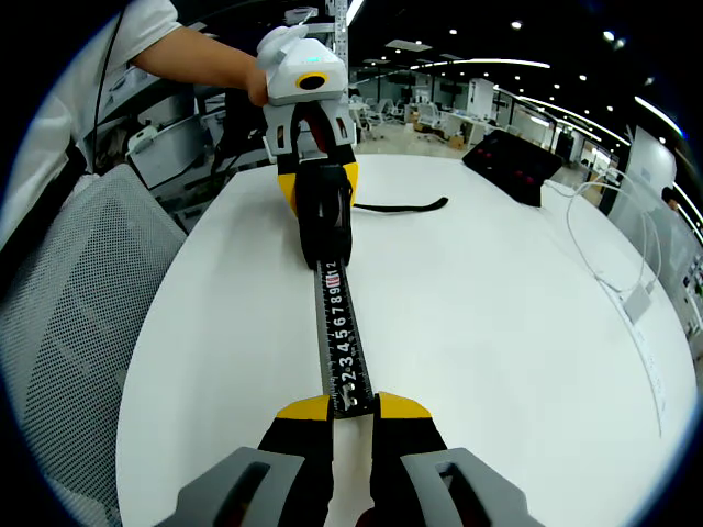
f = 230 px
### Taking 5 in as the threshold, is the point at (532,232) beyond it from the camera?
yes

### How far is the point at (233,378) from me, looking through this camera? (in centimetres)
13.6 cm

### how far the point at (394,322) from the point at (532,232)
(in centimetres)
27.4 cm

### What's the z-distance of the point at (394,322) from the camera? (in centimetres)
17.2 cm

